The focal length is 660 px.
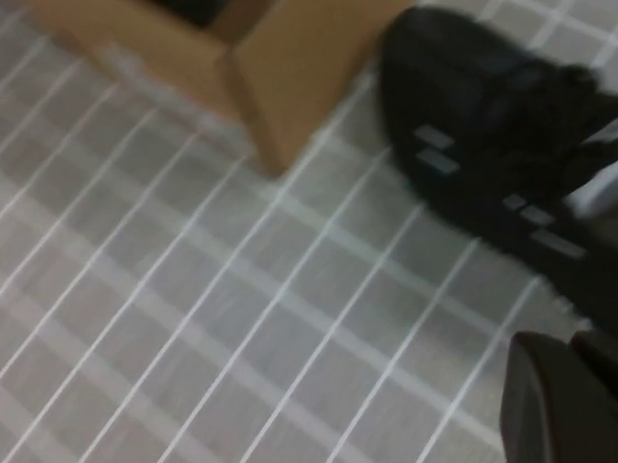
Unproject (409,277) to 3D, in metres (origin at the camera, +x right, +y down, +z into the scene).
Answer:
(0.054, 0.025, 0.356)

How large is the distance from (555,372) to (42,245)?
38.0 cm

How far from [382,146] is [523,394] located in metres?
0.30

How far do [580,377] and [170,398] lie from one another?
0.30m

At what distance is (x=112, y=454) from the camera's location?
36.1cm

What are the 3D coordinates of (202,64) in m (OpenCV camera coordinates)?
(-0.048, -0.075, 0.300)

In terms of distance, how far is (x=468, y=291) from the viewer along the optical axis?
0.35 meters

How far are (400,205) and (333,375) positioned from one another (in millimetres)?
101

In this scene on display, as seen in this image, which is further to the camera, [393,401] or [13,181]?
[13,181]

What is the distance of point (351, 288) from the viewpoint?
14.25 inches

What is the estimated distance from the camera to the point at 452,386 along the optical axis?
13.10 inches

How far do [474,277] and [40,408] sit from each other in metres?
0.26

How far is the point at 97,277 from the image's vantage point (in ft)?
1.31

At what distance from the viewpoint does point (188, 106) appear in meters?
0.38

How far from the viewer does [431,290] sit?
0.35 m

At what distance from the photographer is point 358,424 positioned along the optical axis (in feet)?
1.11

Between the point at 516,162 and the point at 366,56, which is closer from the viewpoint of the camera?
the point at 516,162

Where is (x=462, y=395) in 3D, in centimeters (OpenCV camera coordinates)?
(7.6, 8.2, 33.0)

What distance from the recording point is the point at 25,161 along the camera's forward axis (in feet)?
1.45

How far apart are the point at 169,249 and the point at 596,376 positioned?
0.33 meters

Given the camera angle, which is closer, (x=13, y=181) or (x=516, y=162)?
(x=516, y=162)
